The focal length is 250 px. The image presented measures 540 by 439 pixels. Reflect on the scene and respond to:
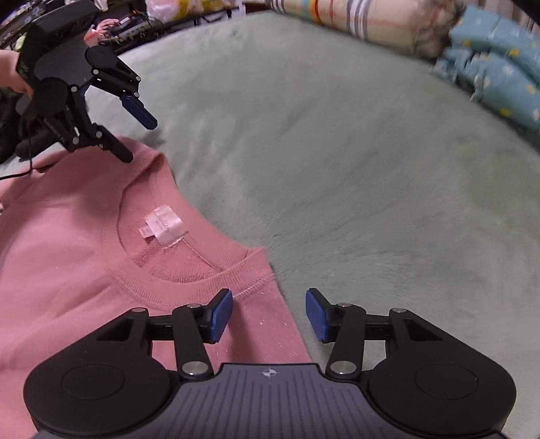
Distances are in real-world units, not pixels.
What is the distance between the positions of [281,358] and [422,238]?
13.6cm

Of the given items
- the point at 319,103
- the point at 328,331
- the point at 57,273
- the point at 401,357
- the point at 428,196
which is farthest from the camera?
the point at 319,103

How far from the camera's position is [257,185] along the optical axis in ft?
0.635

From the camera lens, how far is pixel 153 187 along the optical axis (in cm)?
19.7

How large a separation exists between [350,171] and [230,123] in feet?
0.430

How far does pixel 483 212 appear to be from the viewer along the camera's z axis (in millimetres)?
184

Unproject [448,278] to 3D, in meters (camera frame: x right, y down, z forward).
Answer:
(0.133, 0.033, 0.152)

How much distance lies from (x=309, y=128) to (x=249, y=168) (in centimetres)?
8.2

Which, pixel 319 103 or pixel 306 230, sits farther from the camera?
pixel 319 103

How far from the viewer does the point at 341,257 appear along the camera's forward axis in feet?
0.533

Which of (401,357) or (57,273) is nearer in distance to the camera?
(401,357)

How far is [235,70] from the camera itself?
0.318 meters

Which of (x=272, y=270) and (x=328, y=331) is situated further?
(x=272, y=270)

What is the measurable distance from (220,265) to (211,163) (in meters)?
0.099

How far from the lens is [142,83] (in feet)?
1.040

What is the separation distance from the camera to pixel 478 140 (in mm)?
252

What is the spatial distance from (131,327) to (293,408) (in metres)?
0.060

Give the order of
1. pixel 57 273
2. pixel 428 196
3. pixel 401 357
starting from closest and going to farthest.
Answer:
pixel 401 357, pixel 57 273, pixel 428 196

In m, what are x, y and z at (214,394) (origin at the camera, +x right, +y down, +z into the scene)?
(-0.013, 0.036, 0.047)

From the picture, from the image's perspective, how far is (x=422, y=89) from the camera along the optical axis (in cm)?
31.8

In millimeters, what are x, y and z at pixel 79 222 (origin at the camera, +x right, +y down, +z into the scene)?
(-168, -11, 171)

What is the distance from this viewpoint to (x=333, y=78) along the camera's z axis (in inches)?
11.95

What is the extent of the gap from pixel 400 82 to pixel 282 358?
43.1cm
